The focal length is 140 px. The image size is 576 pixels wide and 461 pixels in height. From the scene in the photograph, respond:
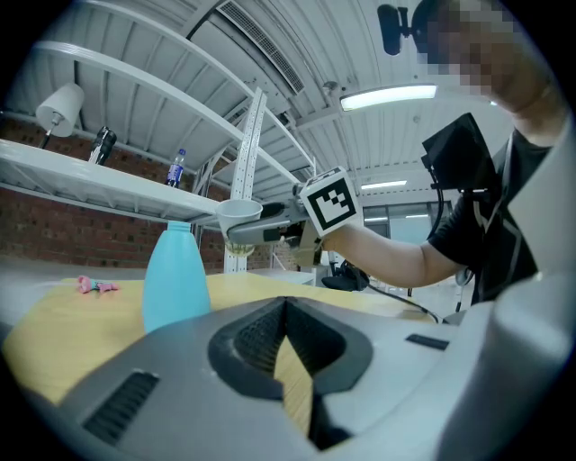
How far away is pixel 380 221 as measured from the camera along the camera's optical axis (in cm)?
444.9

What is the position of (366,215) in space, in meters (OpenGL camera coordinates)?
(2.999, 0.545, -4.723)

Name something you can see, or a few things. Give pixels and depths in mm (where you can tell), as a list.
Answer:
- turquoise bottle-shaped container [175,278]: 104 mm
- cup [238,213]

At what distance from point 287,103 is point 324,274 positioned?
246.5cm

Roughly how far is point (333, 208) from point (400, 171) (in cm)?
381.6

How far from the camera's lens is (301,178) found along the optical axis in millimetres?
2842

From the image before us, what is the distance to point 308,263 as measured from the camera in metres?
0.229

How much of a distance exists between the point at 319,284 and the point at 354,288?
0.698 m

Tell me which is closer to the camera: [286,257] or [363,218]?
[286,257]

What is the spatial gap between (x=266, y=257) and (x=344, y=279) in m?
1.067

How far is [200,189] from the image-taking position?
97.4cm

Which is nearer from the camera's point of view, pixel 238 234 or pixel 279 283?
pixel 238 234

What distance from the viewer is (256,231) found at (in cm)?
18.5

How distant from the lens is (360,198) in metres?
4.719

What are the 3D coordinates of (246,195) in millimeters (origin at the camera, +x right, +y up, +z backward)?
(-207, 170, -649)

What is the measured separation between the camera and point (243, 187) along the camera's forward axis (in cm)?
64.1

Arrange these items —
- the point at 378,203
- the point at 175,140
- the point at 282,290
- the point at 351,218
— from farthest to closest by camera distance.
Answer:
the point at 378,203
the point at 175,140
the point at 282,290
the point at 351,218

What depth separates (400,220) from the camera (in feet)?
13.408
